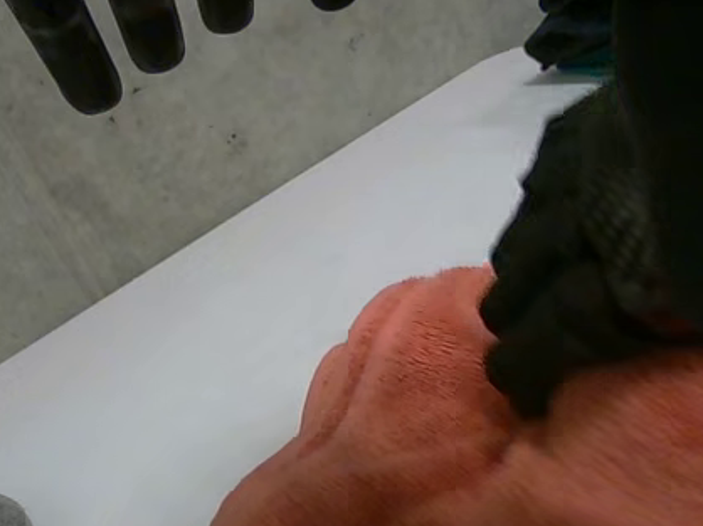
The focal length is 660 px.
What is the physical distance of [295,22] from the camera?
76.9 centimetres

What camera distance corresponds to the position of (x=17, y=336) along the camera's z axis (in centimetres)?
63.9

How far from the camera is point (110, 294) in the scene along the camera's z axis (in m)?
0.686

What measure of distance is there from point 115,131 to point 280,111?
0.195 meters

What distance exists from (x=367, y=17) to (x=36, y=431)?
61.3 centimetres

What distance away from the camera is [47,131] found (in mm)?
630

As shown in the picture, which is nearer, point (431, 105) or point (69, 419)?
point (69, 419)

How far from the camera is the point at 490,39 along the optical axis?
960mm

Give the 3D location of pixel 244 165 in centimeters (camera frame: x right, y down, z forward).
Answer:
(-12.3, -11.2, 75.6)

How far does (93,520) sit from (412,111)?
0.635 m

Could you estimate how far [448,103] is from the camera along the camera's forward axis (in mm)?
808

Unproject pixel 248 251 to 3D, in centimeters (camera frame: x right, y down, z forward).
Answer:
(-9.7, -1.1, 62.2)

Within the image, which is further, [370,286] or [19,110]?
[19,110]

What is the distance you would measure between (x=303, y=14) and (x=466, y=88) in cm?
22.4

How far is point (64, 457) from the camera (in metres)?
0.417

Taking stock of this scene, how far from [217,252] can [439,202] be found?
0.781ft

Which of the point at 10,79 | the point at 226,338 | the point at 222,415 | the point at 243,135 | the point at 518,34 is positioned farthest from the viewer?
the point at 518,34

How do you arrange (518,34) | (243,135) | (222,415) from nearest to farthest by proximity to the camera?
(222,415)
(243,135)
(518,34)

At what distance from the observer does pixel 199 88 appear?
71.3cm

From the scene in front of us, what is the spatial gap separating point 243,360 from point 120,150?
340 millimetres

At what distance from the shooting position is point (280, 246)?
599 millimetres

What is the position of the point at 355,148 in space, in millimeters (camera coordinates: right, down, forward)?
(5, -139, 800)

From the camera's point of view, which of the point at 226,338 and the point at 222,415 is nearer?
the point at 222,415
